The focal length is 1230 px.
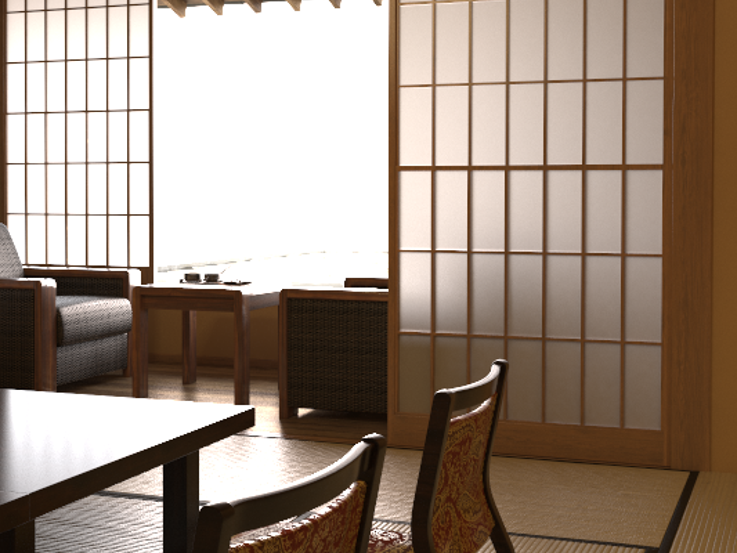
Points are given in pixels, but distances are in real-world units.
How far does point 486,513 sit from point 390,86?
210 cm

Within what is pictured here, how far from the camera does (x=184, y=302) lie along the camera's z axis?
5337 mm

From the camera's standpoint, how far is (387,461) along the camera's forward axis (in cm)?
421

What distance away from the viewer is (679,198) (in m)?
4.05

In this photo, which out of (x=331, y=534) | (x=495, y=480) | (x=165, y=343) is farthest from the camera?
(x=165, y=343)

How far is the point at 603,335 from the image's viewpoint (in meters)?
7.28

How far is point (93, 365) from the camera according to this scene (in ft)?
18.9

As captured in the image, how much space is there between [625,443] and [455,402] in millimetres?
2024

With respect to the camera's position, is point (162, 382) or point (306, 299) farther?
point (162, 382)

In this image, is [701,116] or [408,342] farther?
[408,342]

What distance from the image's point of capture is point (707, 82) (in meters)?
4.00

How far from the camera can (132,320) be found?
17.7 ft

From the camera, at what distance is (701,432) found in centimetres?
408

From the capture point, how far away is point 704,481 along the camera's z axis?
3.94 m

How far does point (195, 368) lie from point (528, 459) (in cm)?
217

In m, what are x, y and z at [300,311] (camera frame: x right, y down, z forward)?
(-0.27, 0.14, 4.91)

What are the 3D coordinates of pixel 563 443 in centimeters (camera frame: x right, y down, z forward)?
(67, 57, 426)

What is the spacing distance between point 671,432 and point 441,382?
285cm

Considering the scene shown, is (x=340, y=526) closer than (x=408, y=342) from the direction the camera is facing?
Yes

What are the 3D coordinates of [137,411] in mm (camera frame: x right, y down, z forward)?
(-585, 340, 3103)

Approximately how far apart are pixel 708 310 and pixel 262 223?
9.32 m

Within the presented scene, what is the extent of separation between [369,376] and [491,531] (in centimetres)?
215

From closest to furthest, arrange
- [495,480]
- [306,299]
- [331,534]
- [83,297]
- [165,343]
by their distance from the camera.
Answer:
[331,534] < [495,480] < [306,299] < [83,297] < [165,343]
